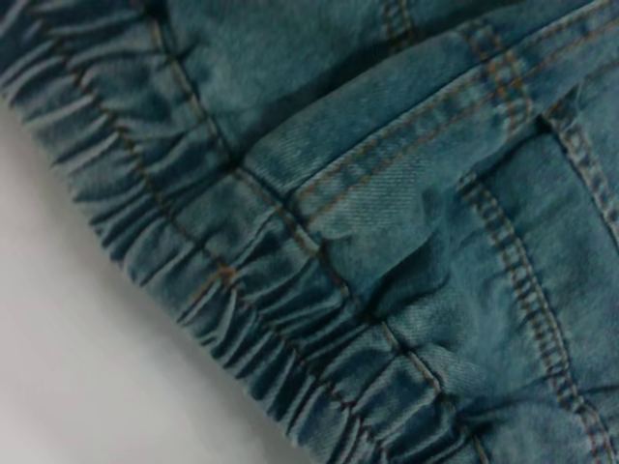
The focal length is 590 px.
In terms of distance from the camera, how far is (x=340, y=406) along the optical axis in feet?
0.607

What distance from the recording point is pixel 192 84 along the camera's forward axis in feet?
0.532

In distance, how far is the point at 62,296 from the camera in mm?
166

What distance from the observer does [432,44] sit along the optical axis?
0.602ft

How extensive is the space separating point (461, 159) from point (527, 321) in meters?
0.073

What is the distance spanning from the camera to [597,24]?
0.200 metres

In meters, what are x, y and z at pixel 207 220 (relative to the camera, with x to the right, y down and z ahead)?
(-0.027, -0.004, 0.164)

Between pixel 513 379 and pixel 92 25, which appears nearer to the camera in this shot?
pixel 92 25

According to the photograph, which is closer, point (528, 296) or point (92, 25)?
point (92, 25)

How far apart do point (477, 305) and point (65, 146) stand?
5.57 inches

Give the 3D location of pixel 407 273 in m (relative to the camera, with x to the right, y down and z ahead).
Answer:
(0.034, 0.012, 0.194)

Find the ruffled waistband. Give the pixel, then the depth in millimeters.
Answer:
(243, 301), 168 millimeters

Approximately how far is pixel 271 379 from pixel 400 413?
0.148 feet

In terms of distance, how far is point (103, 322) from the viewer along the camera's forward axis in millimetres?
169

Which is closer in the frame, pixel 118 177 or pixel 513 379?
pixel 118 177

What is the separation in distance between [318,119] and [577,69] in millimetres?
94

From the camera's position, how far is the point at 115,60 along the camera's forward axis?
6.10 inches

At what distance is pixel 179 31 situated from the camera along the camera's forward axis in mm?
160
